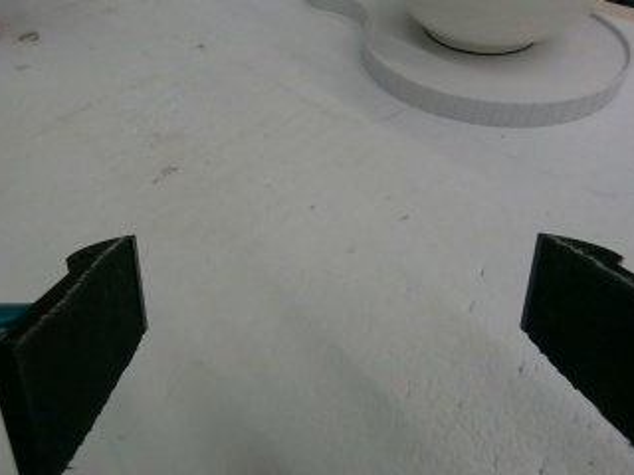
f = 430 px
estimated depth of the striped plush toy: No striped plush toy in this image
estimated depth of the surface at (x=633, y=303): 7.3 cm
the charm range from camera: Charm not found
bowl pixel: (x=502, y=20)
